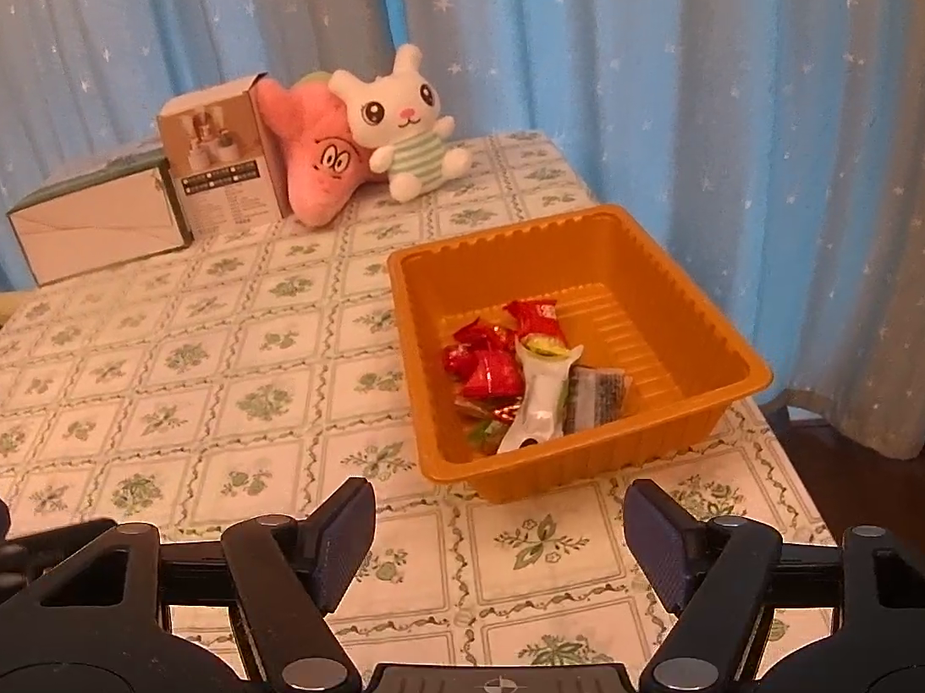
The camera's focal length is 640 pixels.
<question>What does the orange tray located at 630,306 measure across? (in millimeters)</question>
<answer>About 215 mm.</answer>
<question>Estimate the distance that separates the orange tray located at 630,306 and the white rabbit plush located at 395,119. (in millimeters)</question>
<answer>About 386 mm.</answer>
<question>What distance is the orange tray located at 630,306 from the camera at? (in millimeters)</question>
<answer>About 532 mm.</answer>
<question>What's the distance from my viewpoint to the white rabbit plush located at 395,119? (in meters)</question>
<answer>About 0.726 m.</answer>
